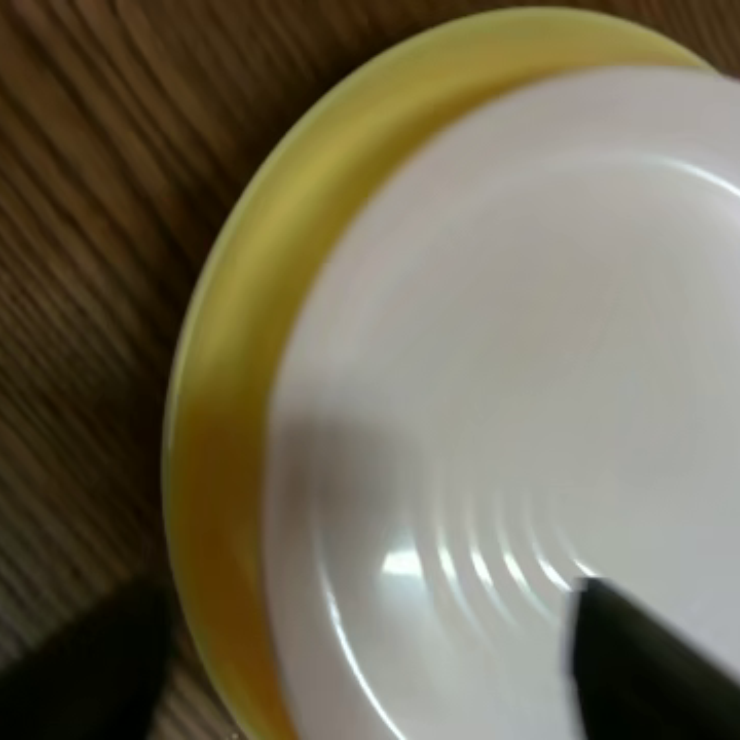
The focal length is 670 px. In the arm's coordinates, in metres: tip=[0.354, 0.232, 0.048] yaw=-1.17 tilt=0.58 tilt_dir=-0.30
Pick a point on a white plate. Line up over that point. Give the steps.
White plate: pixel (636, 391)
Spot straight below the gripper: (267, 518)
Gap right in the image ≈ 0.086 m
Gap up in the image ≈ 0.029 m
Image right, in the arm's axes = (cos(yaw), sin(yaw)) = (cos(-1.17), sin(-1.17)) = (0.390, -0.921)
Image up, in the arm's axes = (-sin(yaw), cos(yaw)) = (0.921, 0.390)
Move = gap right × image right + gap up × image up = 0.086 × (0.390, -0.921) + 0.029 × (0.921, 0.390) = (0.060, -0.068) m
Target = tip + move = (0.354, 0.232) + (0.060, -0.068) = (0.414, 0.164) m
Distance to move = √(0.060² + (-0.068)²) = 0.091 m
Already lined up (within 0.02 m)? 0.091 ≥ 0.02, so no
